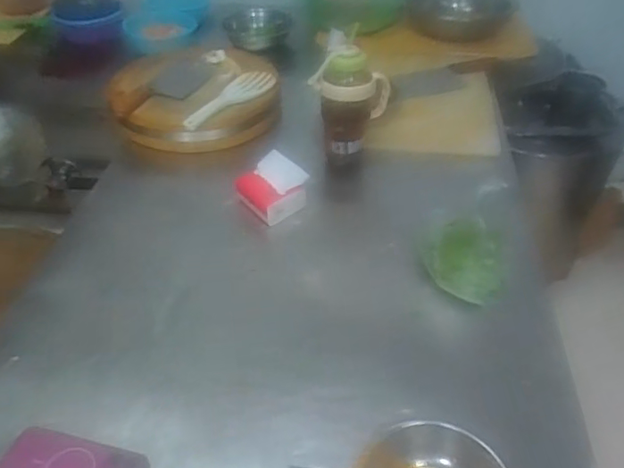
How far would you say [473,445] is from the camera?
0.60 meters

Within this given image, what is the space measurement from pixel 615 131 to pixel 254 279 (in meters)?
1.12

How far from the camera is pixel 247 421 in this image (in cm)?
68.7

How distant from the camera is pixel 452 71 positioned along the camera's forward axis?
1309 mm

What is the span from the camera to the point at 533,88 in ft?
4.82

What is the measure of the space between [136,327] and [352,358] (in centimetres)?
31.4

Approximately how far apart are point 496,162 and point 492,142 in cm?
5.9

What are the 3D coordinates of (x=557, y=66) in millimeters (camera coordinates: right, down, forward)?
(671, -458, 1512)

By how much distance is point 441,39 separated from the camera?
1.48 m

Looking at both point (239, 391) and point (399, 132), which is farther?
point (399, 132)

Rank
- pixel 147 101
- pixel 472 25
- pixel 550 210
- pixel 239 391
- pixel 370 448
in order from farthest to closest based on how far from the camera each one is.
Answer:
pixel 550 210
pixel 472 25
pixel 147 101
pixel 239 391
pixel 370 448

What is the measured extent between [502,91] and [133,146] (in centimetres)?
97.3

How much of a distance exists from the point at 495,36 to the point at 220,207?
0.90 metres

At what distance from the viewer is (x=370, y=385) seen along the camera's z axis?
74.4 centimetres

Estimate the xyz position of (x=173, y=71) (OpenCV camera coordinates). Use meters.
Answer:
(-0.309, -0.364, 1.233)

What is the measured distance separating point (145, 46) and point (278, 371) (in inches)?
41.56

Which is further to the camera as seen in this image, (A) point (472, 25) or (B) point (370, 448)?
(A) point (472, 25)

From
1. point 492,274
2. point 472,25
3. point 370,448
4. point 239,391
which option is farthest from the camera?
point 472,25

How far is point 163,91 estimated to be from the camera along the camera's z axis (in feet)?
3.84

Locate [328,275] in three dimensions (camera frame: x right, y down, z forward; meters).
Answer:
(0.027, 0.066, 0.881)

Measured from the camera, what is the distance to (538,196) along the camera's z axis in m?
1.57

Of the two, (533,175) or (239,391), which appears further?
(533,175)

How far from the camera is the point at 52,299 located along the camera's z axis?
827 millimetres
